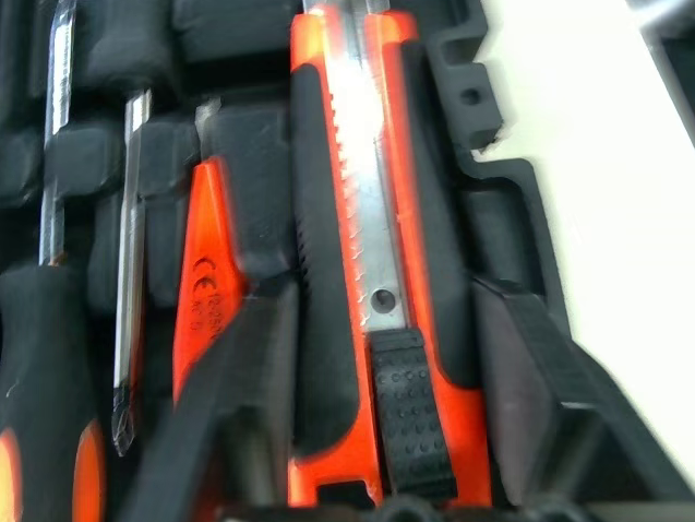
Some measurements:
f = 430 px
What is the distance between the camera and the black-and-orange utility knife at (x=374, y=273)? (Unit: meters) Number only.
Answer: 0.106
Find the distance between the black-and-orange utility knife at (x=374, y=273) and pixel (x=495, y=97). (Unit: meters) Number only.
Answer: 0.053
Determine whether pixel (x=347, y=417) is located at a distance greater than 0.12 metres from the camera.
Answer: No.
Pixel (x=495, y=97) is how far from the camera? (Unit: meters) Number only.
Answer: 0.106
